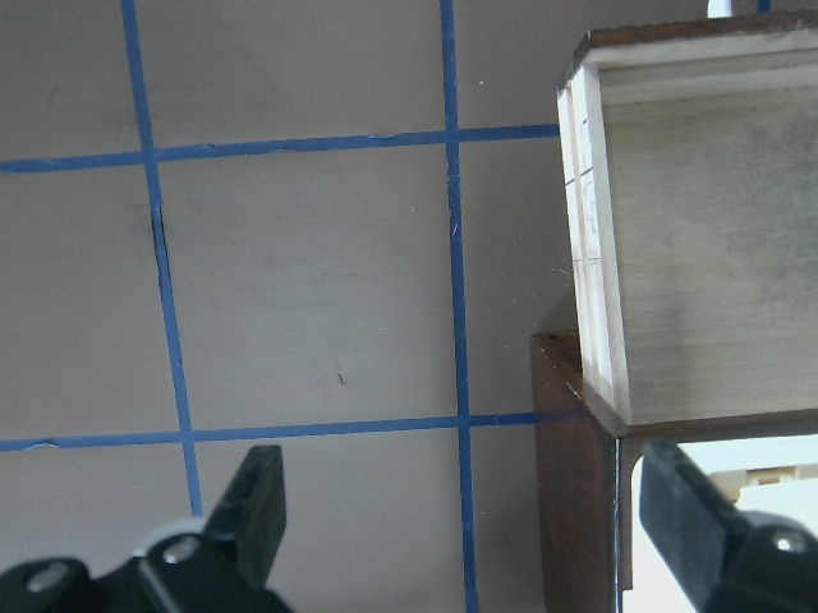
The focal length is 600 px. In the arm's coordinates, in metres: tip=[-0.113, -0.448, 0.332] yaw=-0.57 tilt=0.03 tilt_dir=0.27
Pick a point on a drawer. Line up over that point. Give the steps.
Drawer: pixel (703, 257)
Spot straight below the gripper: (435, 277)
Offset right in the picture ~ 0.162 m
Offset up in the picture ~ 0.025 m
Picture right, in the arm's axes = (cos(yaw), sin(yaw)) = (cos(-0.57), sin(-0.57)) = (0.842, -0.540)
Picture up, in the arm's axes = (-sin(yaw), cos(yaw)) = (0.540, 0.842)
Move = offset right * picture right + offset up * picture up = 0.162 * (0.842, -0.540) + 0.025 * (0.540, 0.842) = (0.150, -0.066) m
New position = tip + move = (-0.113, -0.448) + (0.150, -0.066) = (0.037, -0.514) m
Distance to move = sqrt(0.150**2 + (-0.066)**2) = 0.164 m
Already lined up (within 0.02 m)? 0.164 >= 0.02, so no
